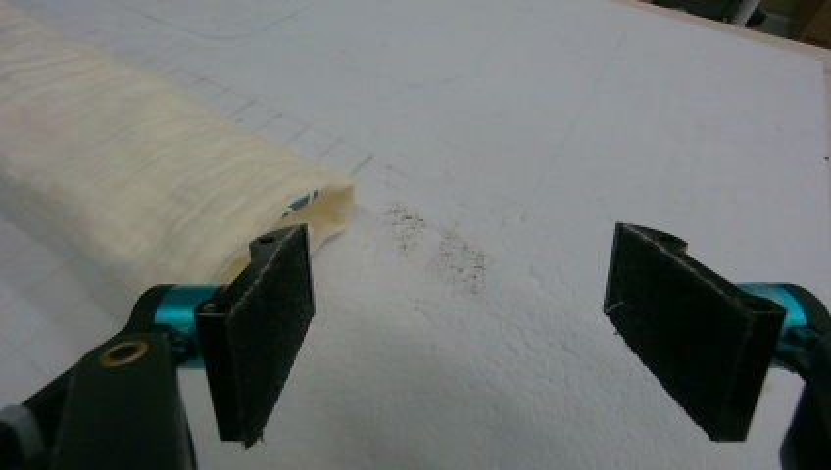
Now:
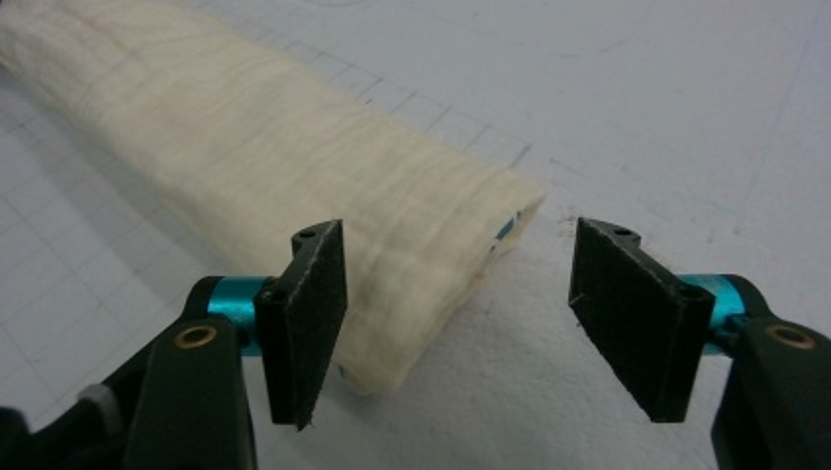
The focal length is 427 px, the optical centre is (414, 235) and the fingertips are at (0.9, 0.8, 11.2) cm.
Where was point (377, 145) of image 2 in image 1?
[216, 146]
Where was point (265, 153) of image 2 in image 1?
[113, 153]
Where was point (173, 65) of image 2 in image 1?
[41, 83]
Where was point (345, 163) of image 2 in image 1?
[184, 158]
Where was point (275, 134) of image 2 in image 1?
[126, 138]
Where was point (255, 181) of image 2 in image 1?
[96, 174]
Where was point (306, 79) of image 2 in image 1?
[170, 96]
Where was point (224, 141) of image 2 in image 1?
[78, 144]
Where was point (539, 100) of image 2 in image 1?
[386, 120]
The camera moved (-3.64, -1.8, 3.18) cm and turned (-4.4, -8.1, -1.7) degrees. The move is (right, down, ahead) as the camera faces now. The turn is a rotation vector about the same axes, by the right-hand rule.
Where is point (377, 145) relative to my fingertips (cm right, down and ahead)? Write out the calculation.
In image 1: (216, 146)
Lens distortion: small
Without the rotation = (216, 146) rotated by (4.4, 8.1, 1.7) degrees = (285, 112)
Disparity in x = 285 − 377 = -92 px
Pixels from centre = 285 − 414 = -129 px
Depth = (focal length × move right − pixels from centre × move ahead) ÷ disparity = (427 × (-3.64) − (-129) × 3.18) ÷ (-92) = (-1554.28 − (-410.22)) ÷ (-92) = -1144.06 ÷ (-92) = 12.4 cm
Right of the camera = (x − centre x) × depth ÷ focal length = (377 − 414) × 12.4 ÷ 427 = -1.1 cm
Down from the camera = (y − centre y) × depth ÷ focal length = (145 − 235) × 12.4 ÷ 427 = -2.6 cm
Offset = (right, down, depth) − fingertips = (-1.1, -2.6, 12.4) − (0.9, 0.8, 11.2) = (-2.0, -3.4, 1.2) cm
If I closed now, would that point be between the fingertips? no
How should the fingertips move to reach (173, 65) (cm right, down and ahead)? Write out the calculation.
In image 1: (41, 83)
Lens distortion: small
Without the rotation = (41, 83) rotated by (4.4, 8.1, 1.7) degrees = (132, 53)
Disparity in x = 132 − 173 = -41 px
Pixels from centre = 132 − 414 = -282 px
Depth = (focal length × move right − pixels from centre × move ahead) ÷ disparity = (427 × (-3.64) − (-282) × 3.18) ÷ (-41) = (-1554.28 − (-896.76)) ÷ (-41) = -657.52 ÷ (-41) = 16.0 cm
Right of the camera = (x − centre x) × depth ÷ focal length = (173 − 414) × 16.0 ÷ 427 = -9.0 cm
Down from the camera = (y − centre y) × depth ÷ focal length = (65 − 235) × 16.0 ÷ 427 = -6.4 cm
Offset = (right, down, depth) − fingertips = (-9.0, -6.4, 16.0) − (0.9, 0.8, 11.2) = (-9.9, -7.2, 4.8) cm
If I closed now, would that point be between the fingertips? no
